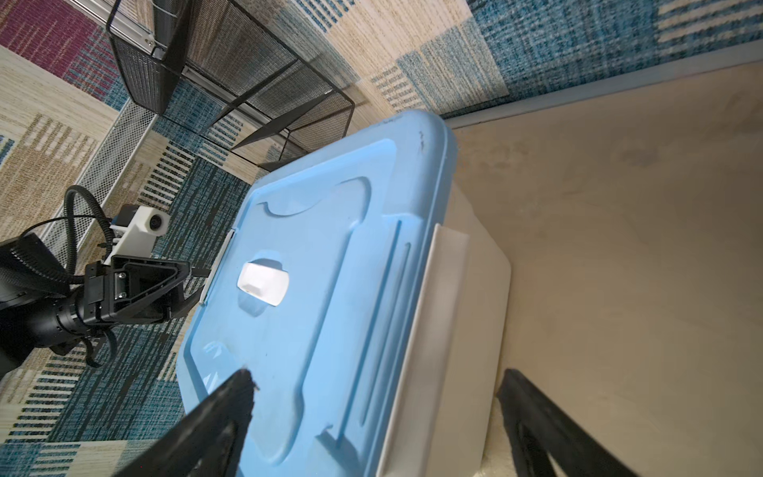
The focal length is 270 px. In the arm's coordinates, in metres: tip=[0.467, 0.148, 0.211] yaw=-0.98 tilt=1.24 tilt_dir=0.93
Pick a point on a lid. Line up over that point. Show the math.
Lid: pixel (337, 219)
Going straight down, the gripper lands at: (403, 394)
Error right in the picture ≈ -0.039 m
Error up in the picture ≈ 0.097 m
Picture right, in the arm's axes = (cos(yaw), sin(yaw)) = (cos(-0.98), sin(-0.98)) = (0.557, -0.830)
Picture up, in the arm's axes = (-sin(yaw), cos(yaw)) = (0.830, 0.557)
Move = error right × picture right + error up × picture up = -0.039 × (0.557, -0.830) + 0.097 × (0.830, 0.557) = (0.059, 0.086) m
Goal = tip + move = (0.467, 0.148) + (0.059, 0.086) = (0.526, 0.234) m
Distance to move = √(0.059² + 0.086²) = 0.104 m
Lined up to begin with (within 0.02 m)? 0.104 ≥ 0.02, so no
